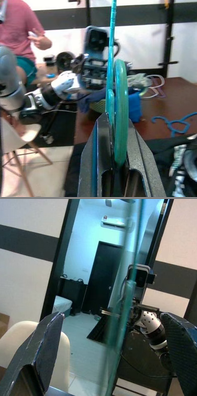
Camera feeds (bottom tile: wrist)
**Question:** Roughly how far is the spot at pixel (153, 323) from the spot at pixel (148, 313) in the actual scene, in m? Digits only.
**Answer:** 0.031

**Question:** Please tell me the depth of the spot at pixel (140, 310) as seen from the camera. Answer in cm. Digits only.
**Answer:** 37.0

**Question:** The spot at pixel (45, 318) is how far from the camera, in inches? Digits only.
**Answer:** 3.6

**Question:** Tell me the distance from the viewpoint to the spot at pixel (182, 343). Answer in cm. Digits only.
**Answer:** 8.4

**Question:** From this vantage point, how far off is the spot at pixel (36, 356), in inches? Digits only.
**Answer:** 2.7

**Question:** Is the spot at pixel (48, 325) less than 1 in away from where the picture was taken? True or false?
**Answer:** False.

